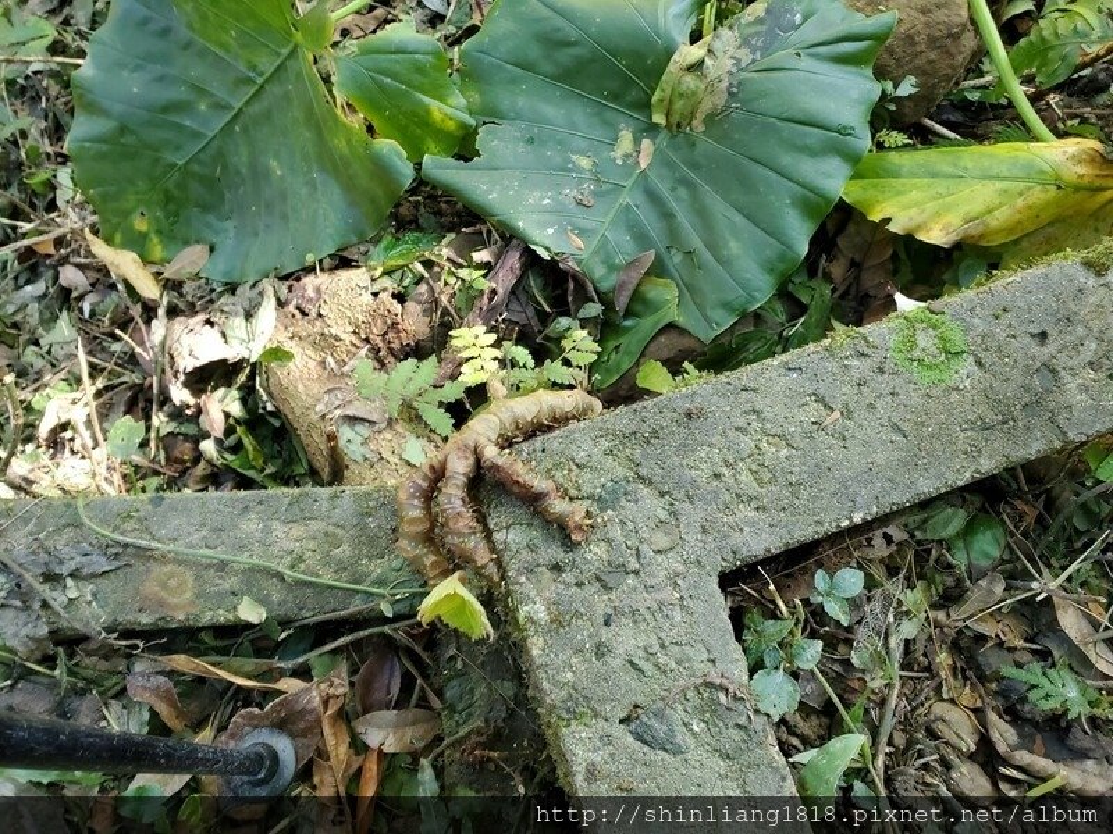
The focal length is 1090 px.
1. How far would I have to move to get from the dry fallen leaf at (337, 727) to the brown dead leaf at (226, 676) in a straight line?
around 10.4 cm
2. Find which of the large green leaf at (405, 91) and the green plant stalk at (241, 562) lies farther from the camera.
the large green leaf
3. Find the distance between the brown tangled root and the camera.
around 87.0 cm
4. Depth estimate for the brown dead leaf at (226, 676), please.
around 92.0 cm
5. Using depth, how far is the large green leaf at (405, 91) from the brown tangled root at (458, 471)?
around 43.0 cm
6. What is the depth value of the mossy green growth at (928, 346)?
around 93.9 cm
